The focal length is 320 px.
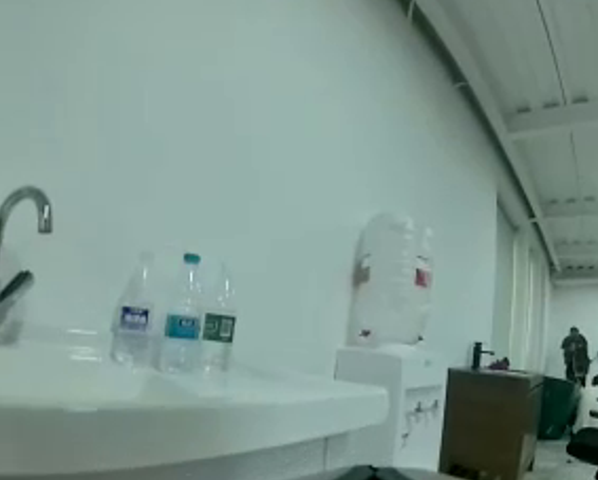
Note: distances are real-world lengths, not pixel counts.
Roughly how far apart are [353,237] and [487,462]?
136.2cm

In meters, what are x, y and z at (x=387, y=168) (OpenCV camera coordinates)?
(0.368, -0.316, 1.338)

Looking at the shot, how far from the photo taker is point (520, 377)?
1234mm

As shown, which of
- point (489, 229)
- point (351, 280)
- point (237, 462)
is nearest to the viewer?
point (237, 462)

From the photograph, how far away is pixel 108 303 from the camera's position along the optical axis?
24.27 inches

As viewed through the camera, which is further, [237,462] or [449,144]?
[449,144]

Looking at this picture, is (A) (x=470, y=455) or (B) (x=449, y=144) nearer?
(A) (x=470, y=455)

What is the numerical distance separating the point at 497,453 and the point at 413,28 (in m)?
2.457

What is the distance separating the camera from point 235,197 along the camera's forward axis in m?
0.854

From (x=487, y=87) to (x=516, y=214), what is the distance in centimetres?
189.2

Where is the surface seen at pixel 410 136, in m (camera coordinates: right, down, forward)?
(0.533, -0.530, 1.517)

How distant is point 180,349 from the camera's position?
0.545 meters

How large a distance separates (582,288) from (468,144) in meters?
3.765

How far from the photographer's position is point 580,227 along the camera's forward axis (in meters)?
3.364

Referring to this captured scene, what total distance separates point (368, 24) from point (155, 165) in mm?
1249

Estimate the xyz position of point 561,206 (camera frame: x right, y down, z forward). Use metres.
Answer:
(3.208, -0.573, 3.199)

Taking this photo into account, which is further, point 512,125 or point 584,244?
point 584,244

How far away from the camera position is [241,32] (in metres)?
0.927

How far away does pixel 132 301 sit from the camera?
59.3cm

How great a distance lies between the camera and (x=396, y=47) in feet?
5.063

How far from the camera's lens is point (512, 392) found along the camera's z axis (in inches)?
48.24

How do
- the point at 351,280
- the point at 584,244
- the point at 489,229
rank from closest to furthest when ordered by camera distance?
1. the point at 351,280
2. the point at 489,229
3. the point at 584,244

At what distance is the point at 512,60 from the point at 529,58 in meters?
0.120
